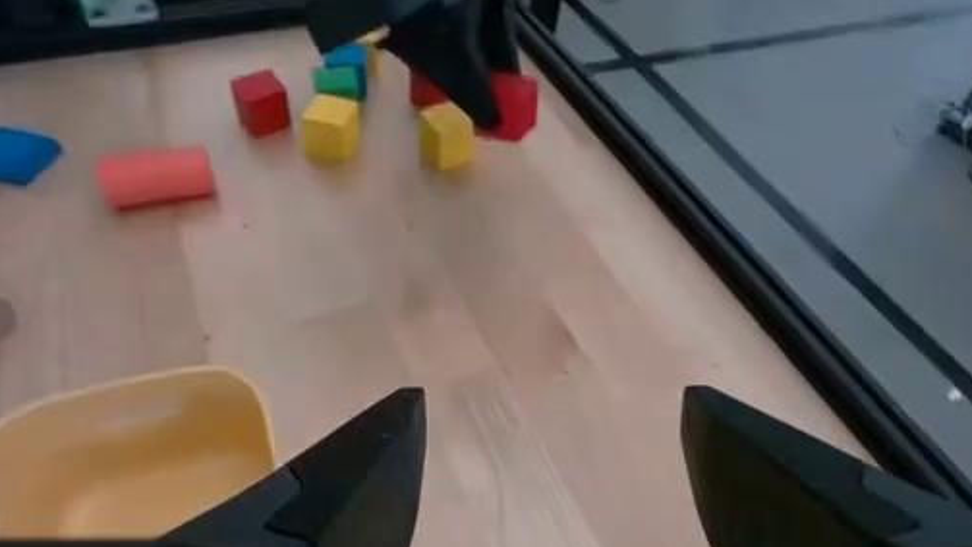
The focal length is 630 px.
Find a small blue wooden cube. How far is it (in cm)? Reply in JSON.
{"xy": [16, 153], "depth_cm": 37.9}
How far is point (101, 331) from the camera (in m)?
0.325
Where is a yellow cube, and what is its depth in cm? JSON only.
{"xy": [329, 118], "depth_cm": 41.2}
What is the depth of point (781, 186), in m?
1.870
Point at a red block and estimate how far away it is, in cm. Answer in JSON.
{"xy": [261, 97], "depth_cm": 41.8}
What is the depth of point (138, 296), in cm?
34.2
